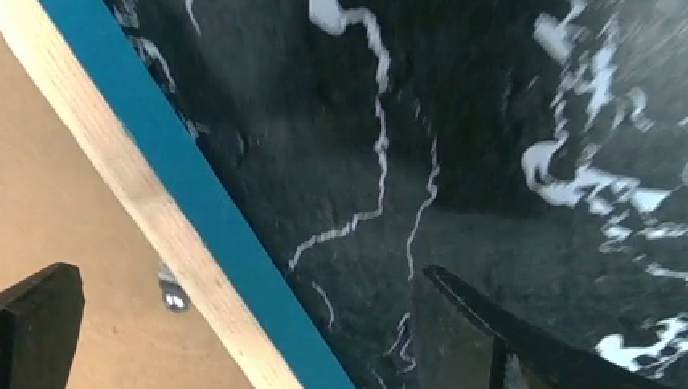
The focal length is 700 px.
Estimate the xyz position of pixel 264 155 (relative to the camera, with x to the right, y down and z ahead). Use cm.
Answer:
(-2.0, -1.0, 17.4)

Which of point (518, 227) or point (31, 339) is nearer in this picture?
point (31, 339)

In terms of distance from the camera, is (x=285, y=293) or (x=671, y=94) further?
(x=285, y=293)

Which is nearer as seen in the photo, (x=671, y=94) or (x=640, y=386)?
(x=640, y=386)

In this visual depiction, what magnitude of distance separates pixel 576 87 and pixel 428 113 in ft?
0.102

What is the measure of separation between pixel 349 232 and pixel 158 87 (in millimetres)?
61

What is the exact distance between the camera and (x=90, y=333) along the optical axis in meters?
0.213

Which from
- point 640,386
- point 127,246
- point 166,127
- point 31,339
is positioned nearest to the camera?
point 640,386

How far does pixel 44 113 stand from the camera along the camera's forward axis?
173 mm

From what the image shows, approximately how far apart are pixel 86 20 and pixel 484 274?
11.4 centimetres

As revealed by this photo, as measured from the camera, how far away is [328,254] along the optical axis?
7.34 inches

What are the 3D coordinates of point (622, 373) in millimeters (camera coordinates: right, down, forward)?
(34, 22, 89)

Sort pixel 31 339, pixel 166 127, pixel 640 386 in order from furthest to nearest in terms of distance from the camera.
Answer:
1. pixel 166 127
2. pixel 31 339
3. pixel 640 386

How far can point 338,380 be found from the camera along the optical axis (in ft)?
0.662

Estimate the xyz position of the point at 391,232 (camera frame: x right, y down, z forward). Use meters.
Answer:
(0.011, 0.010, 0.178)

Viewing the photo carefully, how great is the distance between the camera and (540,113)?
0.154m

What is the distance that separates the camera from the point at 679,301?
171 mm

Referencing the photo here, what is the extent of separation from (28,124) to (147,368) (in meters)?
0.086

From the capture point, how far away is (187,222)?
16.9 centimetres

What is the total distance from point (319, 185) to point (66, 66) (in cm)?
6.6

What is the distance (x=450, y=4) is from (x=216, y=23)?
0.172 feet

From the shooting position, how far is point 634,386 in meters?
0.085

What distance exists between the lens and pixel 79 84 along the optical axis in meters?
0.155
